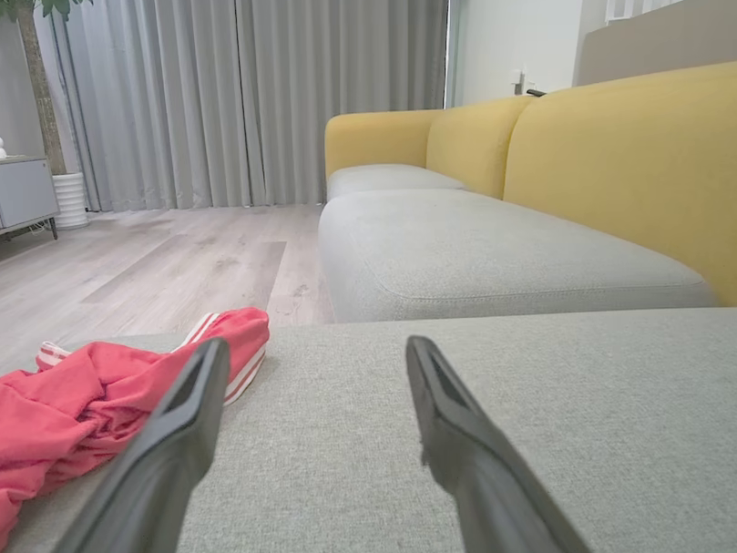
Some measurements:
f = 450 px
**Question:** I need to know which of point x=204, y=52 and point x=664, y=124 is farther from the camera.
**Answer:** point x=204, y=52

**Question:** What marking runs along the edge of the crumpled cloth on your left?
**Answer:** White stripes

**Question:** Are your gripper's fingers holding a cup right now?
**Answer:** No, they're empty.

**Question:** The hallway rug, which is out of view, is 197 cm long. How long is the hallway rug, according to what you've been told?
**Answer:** 197 cm

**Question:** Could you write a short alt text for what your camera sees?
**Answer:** A robot gripper hovers over a grey sofa seat with a crumpled red garment on it, in a living room with grey curtains.

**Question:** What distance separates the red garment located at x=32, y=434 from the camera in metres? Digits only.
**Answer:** 0.21

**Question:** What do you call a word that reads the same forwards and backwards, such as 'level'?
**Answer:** A word that reads the same in both directions is called a palindrome.

